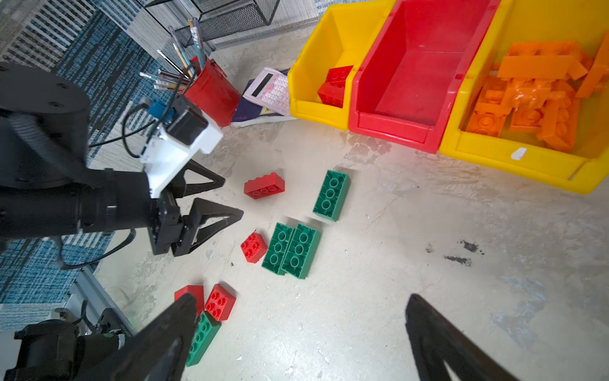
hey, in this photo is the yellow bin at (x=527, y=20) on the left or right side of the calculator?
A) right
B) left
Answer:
A) right
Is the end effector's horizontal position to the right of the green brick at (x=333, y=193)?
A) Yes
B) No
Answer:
B) No
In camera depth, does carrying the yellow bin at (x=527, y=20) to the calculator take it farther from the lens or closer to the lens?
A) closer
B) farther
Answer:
B) farther
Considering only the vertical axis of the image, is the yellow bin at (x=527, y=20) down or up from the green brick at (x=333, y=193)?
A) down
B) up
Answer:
B) up
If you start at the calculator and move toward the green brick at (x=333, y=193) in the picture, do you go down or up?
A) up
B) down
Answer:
B) down
